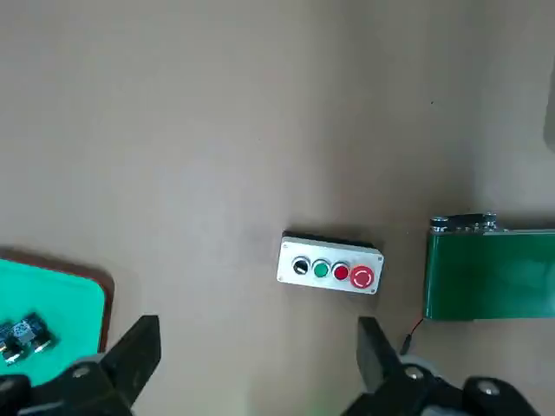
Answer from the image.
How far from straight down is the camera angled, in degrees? 11°.
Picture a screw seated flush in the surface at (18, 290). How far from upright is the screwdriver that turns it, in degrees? 0°.
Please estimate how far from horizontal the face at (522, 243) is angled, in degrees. 0°.
